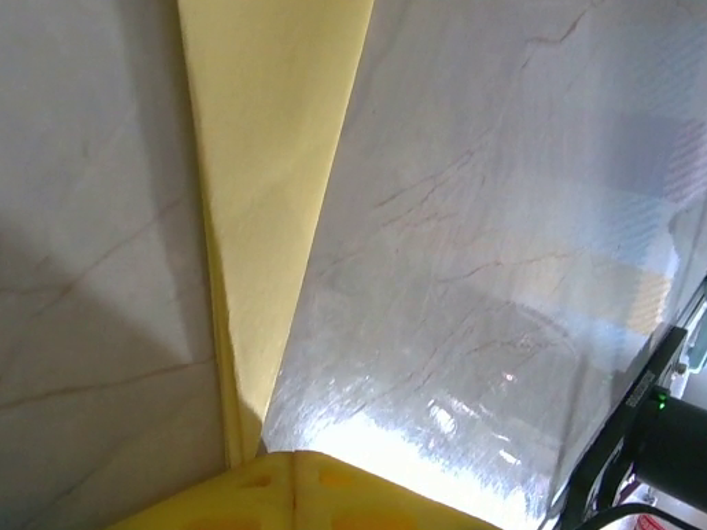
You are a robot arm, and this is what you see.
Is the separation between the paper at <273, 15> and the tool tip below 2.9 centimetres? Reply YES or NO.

NO.

